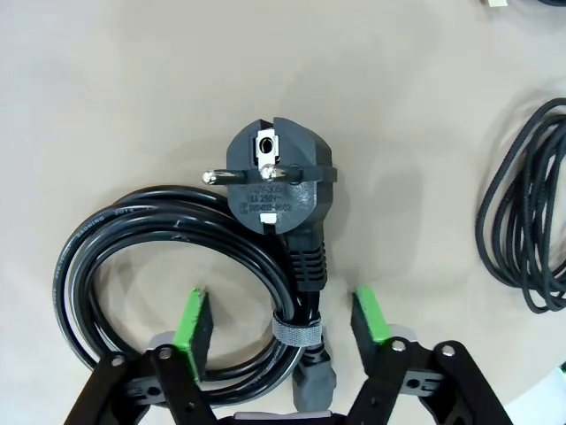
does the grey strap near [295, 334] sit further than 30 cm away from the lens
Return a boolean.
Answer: false
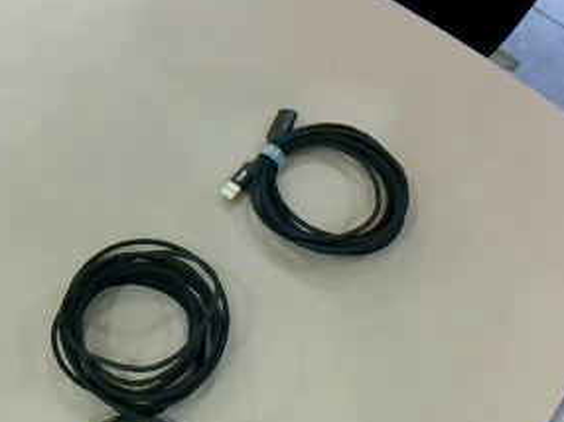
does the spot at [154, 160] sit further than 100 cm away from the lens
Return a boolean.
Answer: false
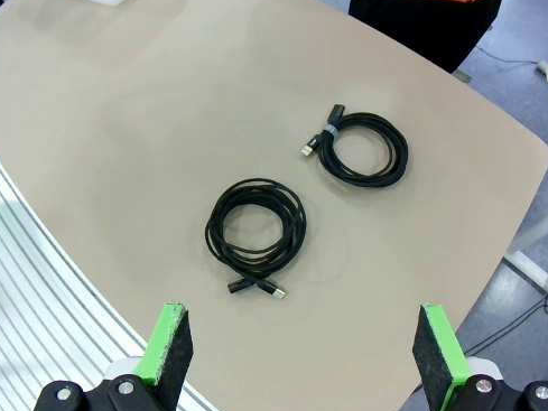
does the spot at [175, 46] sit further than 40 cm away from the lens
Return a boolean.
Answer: true
